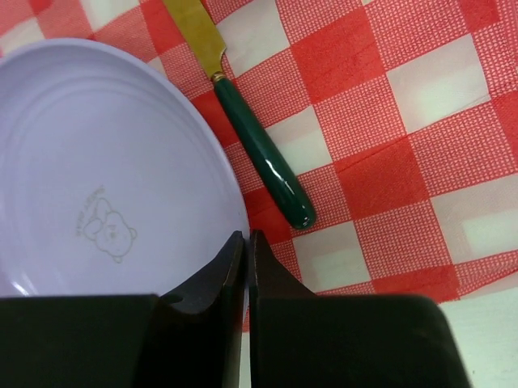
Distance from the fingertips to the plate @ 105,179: 9.4 cm.
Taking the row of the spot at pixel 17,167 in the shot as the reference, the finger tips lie below it.
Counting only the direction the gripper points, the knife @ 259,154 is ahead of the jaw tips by 3.0 cm.
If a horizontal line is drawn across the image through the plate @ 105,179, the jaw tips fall below it.
